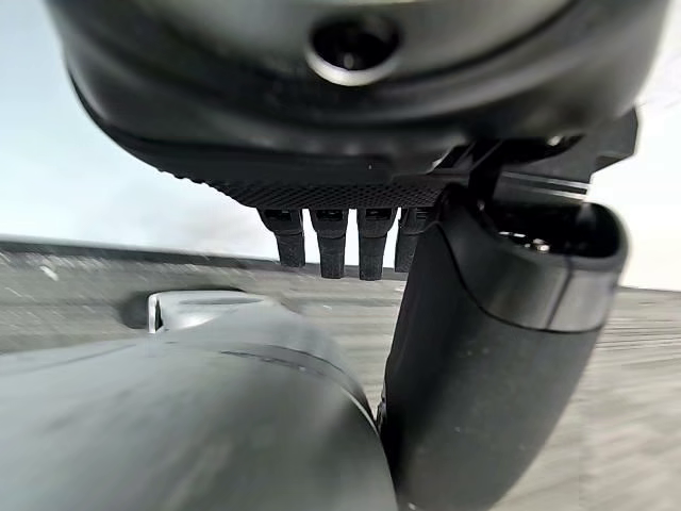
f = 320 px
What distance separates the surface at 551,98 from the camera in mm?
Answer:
45 mm
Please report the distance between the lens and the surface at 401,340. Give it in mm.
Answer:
75 mm
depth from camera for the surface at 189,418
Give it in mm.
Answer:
86 mm
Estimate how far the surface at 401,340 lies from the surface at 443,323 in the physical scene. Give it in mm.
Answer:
16 mm
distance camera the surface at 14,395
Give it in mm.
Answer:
70 mm
